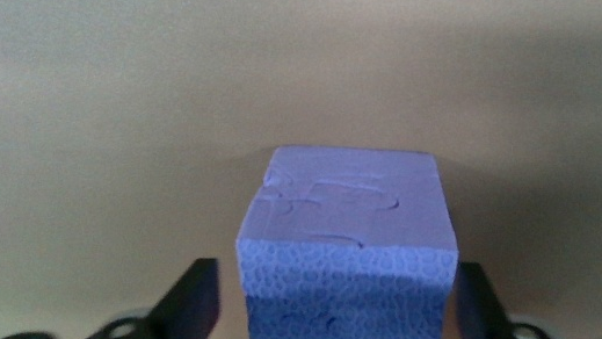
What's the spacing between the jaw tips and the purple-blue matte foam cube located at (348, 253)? 0.057 meters away.
